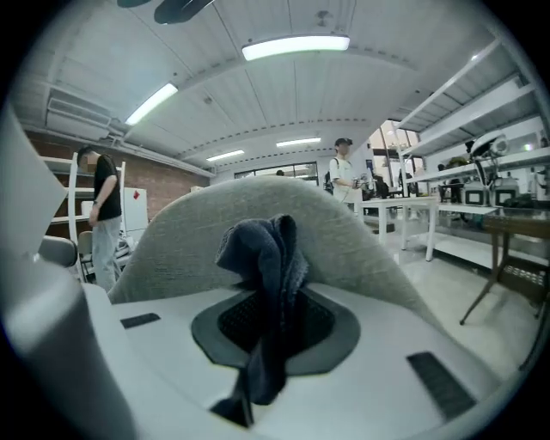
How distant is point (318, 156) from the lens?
4.639 meters

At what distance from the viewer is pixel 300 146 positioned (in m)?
4.182

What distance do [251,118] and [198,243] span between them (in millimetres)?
3332

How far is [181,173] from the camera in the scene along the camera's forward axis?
3775mm

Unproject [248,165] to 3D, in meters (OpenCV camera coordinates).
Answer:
(-1.207, -2.060, 4.919)

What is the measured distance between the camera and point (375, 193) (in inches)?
55.03

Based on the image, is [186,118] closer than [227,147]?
Yes

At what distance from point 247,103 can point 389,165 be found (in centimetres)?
583.7

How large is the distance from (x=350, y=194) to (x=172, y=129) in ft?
12.868

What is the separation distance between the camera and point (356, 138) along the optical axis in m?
3.396

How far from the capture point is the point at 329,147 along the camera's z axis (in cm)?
429.8

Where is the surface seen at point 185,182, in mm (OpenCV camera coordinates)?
(-3325, -1214, 3937)

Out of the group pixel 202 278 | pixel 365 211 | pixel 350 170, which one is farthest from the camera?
pixel 365 211

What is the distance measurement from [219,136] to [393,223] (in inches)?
195.69

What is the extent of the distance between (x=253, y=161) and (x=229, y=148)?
131.1cm

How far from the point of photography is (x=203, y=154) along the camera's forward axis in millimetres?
3695

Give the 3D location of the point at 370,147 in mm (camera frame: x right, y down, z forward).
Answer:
(3759, -2844, 4277)

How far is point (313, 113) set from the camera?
245.5cm

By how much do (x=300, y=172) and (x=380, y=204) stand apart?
4.108 meters

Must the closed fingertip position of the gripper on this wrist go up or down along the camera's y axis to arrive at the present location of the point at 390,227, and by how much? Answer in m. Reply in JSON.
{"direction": "down", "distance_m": 0.192}

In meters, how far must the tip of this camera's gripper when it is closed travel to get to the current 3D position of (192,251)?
0.101

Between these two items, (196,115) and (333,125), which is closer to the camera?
(196,115)

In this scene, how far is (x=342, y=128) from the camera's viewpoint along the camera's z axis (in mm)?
2872

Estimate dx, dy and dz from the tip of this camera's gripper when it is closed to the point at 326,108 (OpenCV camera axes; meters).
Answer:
(1.053, -2.454, 2.182)

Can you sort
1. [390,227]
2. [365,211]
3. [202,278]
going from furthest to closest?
[365,211] > [390,227] > [202,278]

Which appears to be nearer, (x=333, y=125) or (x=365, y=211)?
(x=333, y=125)

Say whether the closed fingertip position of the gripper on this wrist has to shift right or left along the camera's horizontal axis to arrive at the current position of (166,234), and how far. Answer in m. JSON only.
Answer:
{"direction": "left", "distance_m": 0.144}
